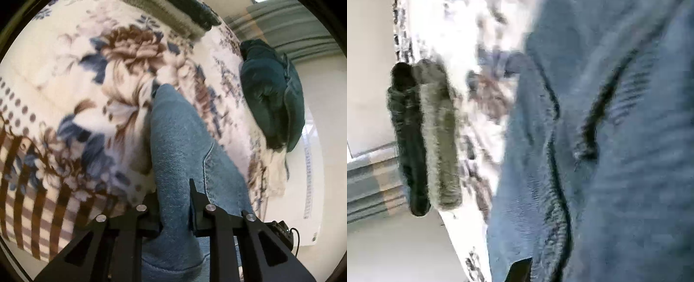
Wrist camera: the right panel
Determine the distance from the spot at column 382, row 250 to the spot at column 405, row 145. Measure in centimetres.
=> 207.5 centimetres
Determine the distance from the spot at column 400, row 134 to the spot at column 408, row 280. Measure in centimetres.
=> 194.9 centimetres
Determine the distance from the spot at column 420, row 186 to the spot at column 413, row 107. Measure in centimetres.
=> 15.4 centimetres
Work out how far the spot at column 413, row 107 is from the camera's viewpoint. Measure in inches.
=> 18.7 inches
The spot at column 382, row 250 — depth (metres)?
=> 2.130 metres
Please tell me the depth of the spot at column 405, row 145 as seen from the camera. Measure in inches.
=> 19.4 inches
